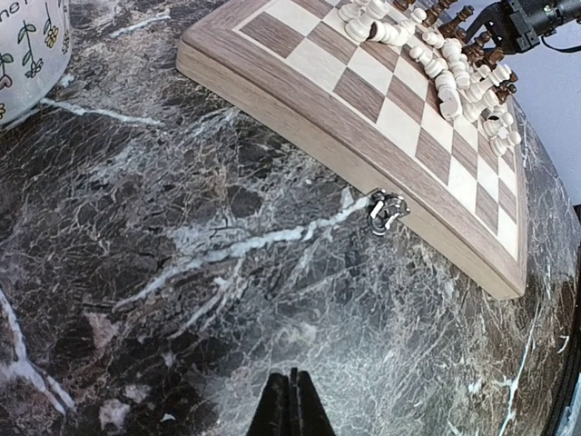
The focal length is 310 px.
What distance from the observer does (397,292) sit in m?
0.166

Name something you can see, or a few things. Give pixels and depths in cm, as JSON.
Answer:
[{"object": "board", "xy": [313, 64], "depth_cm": 16.0}, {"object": "small metal clasp", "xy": [386, 211], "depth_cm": 17.2}]

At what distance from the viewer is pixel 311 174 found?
0.545 feet

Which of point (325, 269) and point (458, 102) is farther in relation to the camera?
point (458, 102)

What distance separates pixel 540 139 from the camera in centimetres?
39.4

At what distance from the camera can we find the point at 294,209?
15.5cm

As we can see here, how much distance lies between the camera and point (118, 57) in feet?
0.461

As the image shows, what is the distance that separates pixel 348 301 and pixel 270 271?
1.74 inches

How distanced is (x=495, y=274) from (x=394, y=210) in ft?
0.317

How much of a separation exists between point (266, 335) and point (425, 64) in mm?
232

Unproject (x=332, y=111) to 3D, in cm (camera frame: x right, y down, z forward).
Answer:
(2.6, -5.5, 15.2)

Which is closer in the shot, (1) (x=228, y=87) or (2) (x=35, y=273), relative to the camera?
(2) (x=35, y=273)

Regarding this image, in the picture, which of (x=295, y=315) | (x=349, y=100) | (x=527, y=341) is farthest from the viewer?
(x=527, y=341)

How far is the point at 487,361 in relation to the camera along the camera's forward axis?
0.182 metres

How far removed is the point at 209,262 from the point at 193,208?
25 mm

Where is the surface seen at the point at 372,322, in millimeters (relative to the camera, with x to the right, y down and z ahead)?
(47, 54, 153)

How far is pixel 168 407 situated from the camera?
4.11 inches

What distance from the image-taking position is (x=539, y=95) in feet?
1.298
